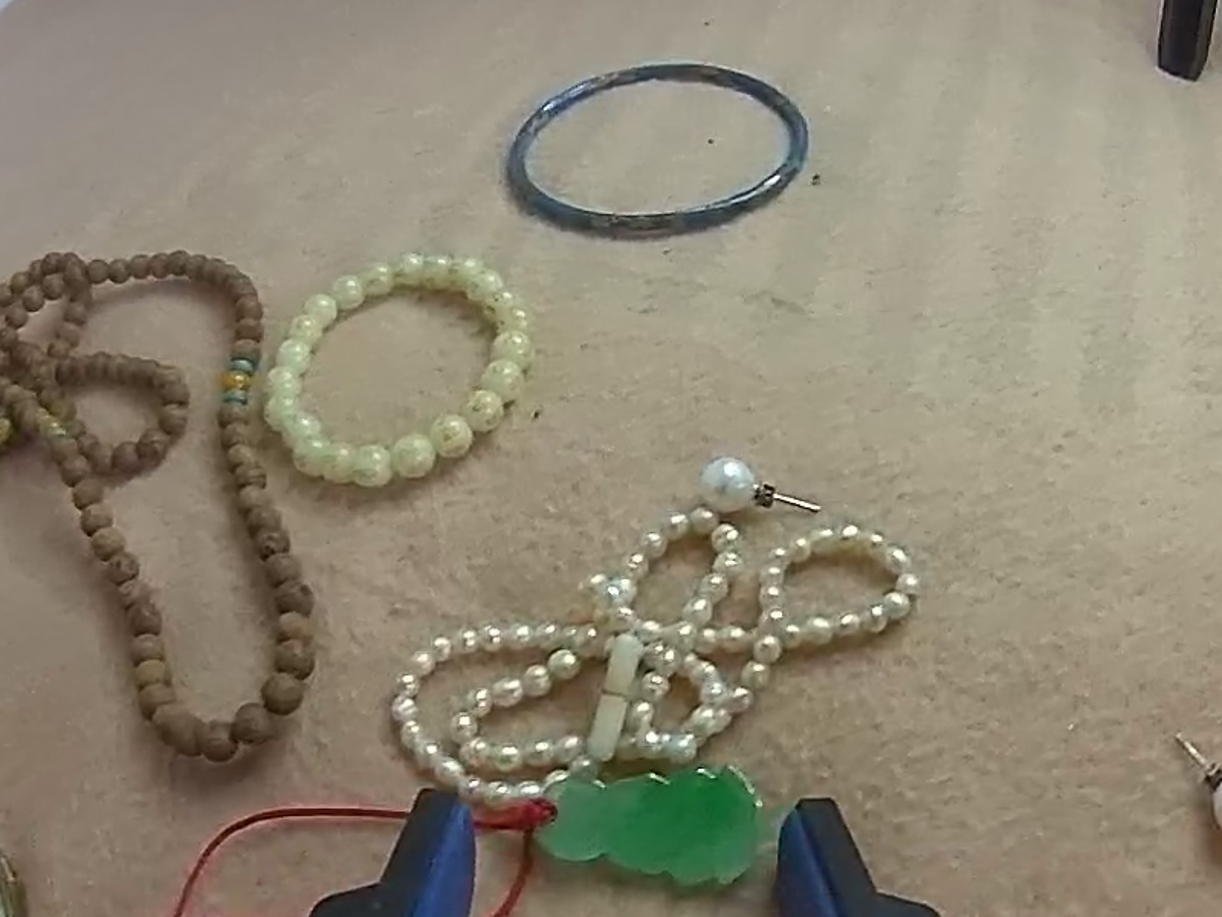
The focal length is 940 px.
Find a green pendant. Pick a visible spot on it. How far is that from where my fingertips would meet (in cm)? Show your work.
Where the fingertips would meet: at (620, 829), depth ≈ 12.9 cm
Green pendant: at (686, 827), depth ≈ 12.6 cm
Forward = object depth - fingertip depth = 12.6 - 12.9 = -0.3 cm
Right of the fingertips ≈ 0.9 cm
Down from the fingertips ≈ -0.1 cm
Straight-line distance = sqrt(forward^2 + right^2 + down^2) = sqrt((-0.3)^2 + 0.9^2 + (-0.1)^2) = 1.0 cm
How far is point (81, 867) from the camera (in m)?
0.138
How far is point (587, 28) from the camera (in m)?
0.246
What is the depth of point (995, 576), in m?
0.139
